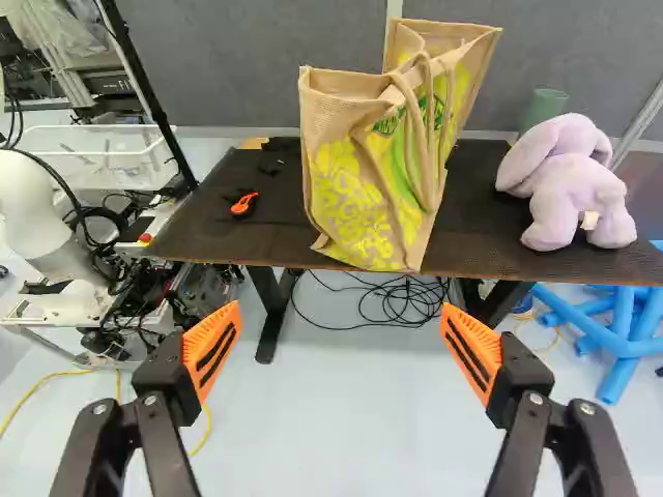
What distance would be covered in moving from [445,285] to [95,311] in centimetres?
128.5

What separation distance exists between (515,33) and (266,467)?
4.874 feet

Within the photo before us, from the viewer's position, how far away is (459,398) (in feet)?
2.88

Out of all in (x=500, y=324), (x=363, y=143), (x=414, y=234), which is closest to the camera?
(x=363, y=143)

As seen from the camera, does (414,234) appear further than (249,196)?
No

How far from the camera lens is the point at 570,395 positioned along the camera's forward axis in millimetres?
876

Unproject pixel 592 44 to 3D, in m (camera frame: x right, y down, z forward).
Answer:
(0.733, -0.628, 0.680)

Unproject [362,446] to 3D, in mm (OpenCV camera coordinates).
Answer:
(67, 605, 788)

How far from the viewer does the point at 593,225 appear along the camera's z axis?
437mm

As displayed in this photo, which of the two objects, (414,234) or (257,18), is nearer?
(414,234)

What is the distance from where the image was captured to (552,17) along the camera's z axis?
0.65m

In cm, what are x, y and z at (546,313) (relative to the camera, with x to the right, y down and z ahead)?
(86.4, 23.0, 103.1)

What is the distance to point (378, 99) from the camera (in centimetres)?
27.7

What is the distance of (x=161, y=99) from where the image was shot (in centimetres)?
93.0

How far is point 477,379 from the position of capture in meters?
0.13

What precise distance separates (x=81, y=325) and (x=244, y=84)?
0.91 metres

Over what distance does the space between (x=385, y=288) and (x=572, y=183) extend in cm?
82.9

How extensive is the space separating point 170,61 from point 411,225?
1.03 m

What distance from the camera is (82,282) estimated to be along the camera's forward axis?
0.63 m

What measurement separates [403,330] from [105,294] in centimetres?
101.6

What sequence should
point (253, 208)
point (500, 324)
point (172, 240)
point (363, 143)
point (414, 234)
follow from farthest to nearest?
point (500, 324)
point (253, 208)
point (172, 240)
point (414, 234)
point (363, 143)

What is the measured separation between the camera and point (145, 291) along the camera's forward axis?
760 millimetres

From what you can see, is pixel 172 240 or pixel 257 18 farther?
pixel 257 18
